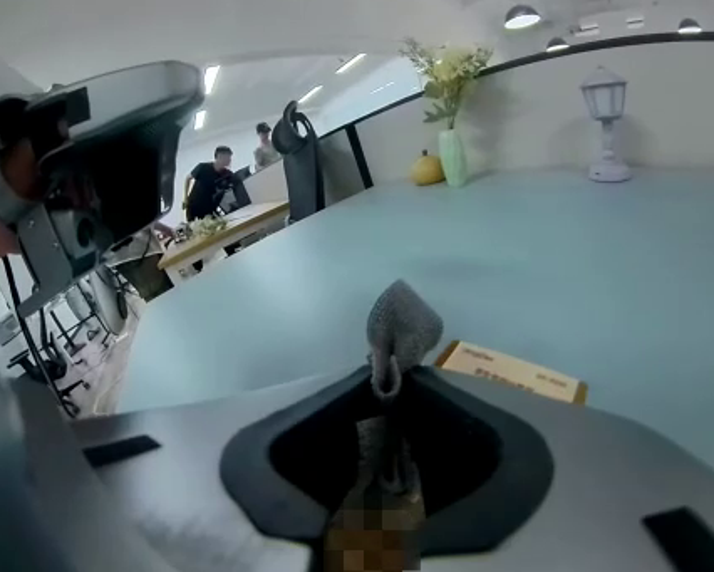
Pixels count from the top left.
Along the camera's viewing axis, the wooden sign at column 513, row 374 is 11.5 centimeters out.
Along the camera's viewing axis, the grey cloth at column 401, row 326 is 10.7 centimeters out.
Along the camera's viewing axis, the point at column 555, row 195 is 29.9 centimeters out.
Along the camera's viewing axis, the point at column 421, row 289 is 23.8 centimeters out.
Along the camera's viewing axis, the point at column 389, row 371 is 10.2 centimeters out.
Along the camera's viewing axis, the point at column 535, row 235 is 23.7 centimeters out.
